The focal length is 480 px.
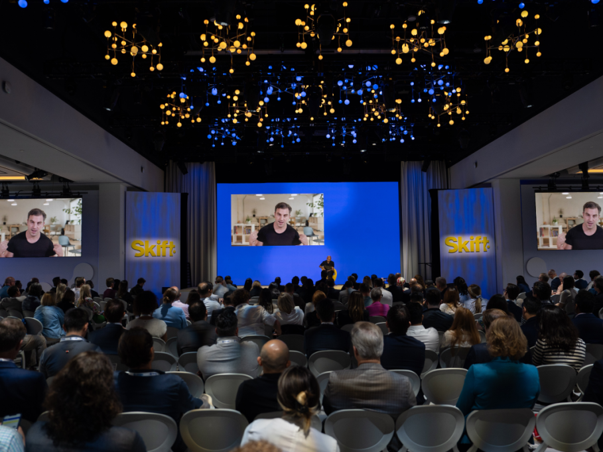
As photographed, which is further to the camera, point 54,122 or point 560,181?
point 560,181

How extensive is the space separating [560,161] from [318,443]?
11.4 metres

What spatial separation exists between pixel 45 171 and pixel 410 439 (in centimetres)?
1248

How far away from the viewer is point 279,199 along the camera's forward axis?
16.0 meters

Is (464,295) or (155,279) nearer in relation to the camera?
(464,295)

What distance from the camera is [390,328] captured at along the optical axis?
408 centimetres

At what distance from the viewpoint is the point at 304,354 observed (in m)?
4.68

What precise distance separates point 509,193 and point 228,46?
9983mm

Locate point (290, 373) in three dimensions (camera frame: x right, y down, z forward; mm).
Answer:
(-49, 640, 2075)

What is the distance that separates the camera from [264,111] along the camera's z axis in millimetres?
12678

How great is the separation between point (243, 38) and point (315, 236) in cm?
961

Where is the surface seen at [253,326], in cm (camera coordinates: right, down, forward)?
(-59, 122, 580)

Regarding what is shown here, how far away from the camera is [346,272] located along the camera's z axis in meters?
16.3

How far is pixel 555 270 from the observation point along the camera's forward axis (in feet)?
46.7

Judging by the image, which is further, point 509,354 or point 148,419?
point 509,354

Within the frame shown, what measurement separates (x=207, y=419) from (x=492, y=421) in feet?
5.42

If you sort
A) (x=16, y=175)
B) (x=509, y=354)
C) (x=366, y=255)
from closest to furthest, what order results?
(x=509, y=354), (x=16, y=175), (x=366, y=255)

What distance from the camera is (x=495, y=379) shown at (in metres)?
3.00

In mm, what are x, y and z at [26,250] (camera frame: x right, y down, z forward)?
(-7626, 691, 13332)

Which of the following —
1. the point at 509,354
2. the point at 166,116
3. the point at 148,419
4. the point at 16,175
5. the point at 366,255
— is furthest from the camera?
the point at 366,255

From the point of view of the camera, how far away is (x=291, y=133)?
13.4m

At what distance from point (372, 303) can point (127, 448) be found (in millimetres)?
5771

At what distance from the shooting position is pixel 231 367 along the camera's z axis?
4.03 meters
